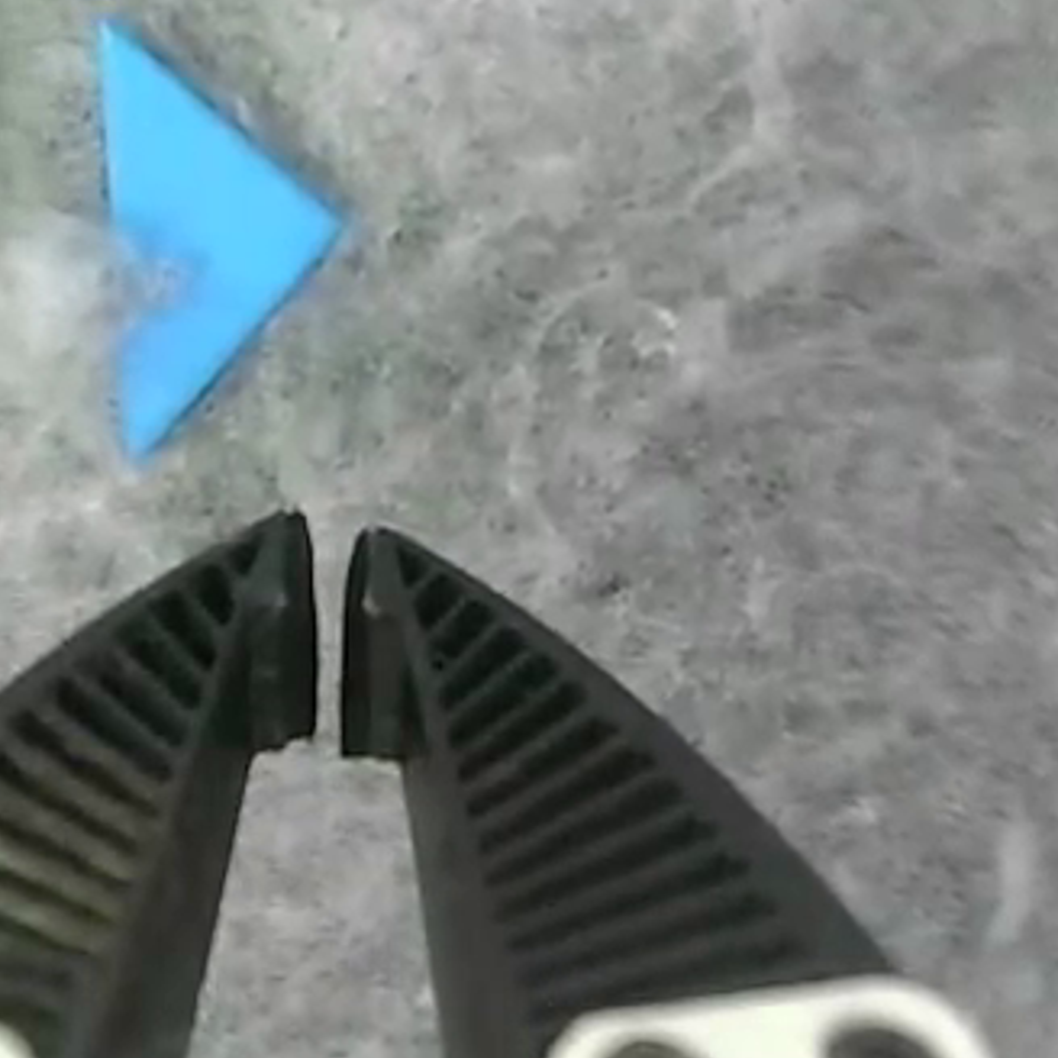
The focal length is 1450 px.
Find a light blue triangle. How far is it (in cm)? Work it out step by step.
Pixel: (195, 243)
Opposite edges: (120, 240), (339, 227)
Apparent size = √((339 − 120)² + (240 − 227)²) = 219 px
True size ≈ 2.4 cm
Distance from the camera = focal length × true size / apparent size = 1450 × 2.4 / 219 = 15.9 cm
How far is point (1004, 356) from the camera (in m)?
0.164
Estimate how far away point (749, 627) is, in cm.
16.4
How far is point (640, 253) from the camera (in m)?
0.163
